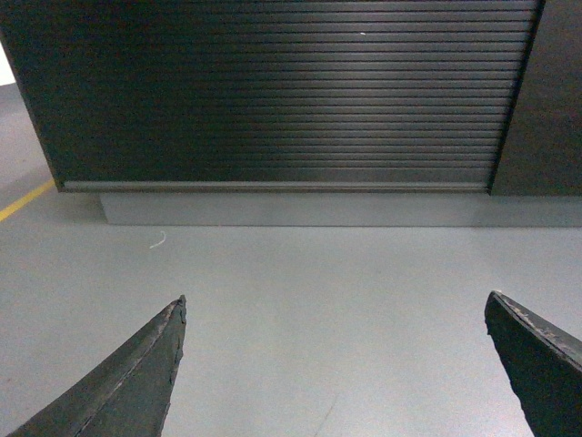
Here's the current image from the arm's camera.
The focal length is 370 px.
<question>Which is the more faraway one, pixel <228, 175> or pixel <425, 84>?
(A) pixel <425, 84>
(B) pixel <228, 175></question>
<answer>B</answer>
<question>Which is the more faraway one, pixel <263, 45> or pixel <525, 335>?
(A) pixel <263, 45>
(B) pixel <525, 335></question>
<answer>A</answer>
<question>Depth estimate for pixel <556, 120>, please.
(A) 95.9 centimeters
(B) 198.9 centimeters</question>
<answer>A</answer>
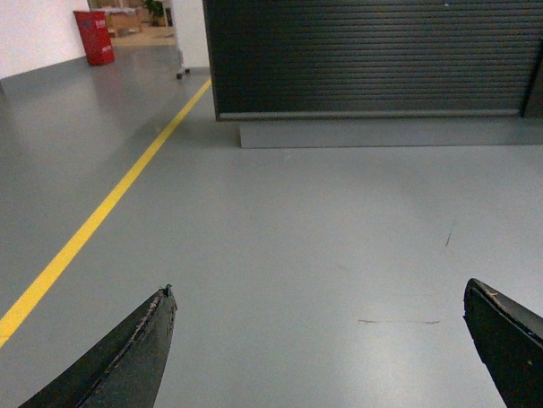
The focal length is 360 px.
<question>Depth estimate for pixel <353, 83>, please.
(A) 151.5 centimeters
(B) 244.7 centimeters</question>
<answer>A</answer>
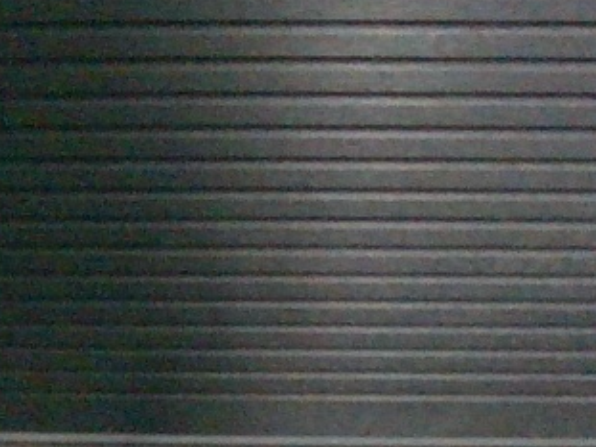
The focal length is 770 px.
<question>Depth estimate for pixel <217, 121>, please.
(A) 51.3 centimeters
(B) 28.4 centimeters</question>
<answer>A</answer>
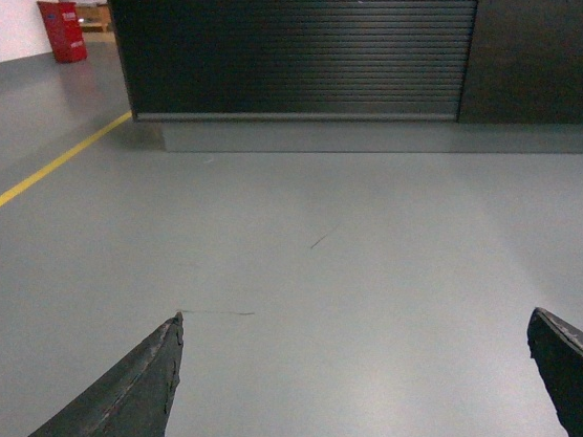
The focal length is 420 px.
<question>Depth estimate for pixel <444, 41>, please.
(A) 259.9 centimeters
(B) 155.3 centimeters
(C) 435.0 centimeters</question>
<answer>B</answer>
